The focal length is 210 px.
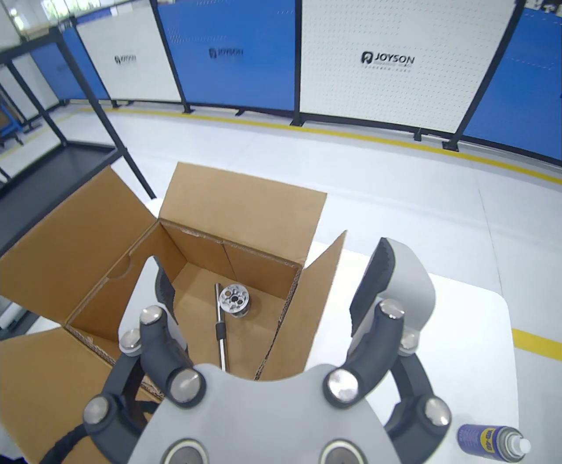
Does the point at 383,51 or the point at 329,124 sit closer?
the point at 383,51

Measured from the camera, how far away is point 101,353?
29.7 cm

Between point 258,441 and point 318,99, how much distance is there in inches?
97.35

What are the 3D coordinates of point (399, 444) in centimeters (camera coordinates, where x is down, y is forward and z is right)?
(5.8, 5.8, 3.7)

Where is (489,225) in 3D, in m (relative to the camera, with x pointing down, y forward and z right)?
(-0.100, 1.291, 1.420)

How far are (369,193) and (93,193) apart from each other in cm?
158.5

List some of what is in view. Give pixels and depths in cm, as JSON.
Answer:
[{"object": "rod", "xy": [220, 327], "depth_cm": 41.6}, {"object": "disc", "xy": [235, 300], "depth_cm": 43.7}]

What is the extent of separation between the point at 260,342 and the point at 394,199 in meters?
1.47

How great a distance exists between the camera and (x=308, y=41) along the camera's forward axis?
167.6cm

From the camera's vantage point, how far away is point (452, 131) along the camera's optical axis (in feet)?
5.76

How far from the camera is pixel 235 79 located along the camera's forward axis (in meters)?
2.16

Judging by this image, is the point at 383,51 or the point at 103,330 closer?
the point at 103,330

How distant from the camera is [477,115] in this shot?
1.58 m

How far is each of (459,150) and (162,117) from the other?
126.37 inches

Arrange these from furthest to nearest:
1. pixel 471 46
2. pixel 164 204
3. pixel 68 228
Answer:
pixel 471 46
pixel 164 204
pixel 68 228

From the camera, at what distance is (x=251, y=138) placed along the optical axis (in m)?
2.10

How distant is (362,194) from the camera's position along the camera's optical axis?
5.015 ft

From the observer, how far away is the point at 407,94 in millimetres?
1698
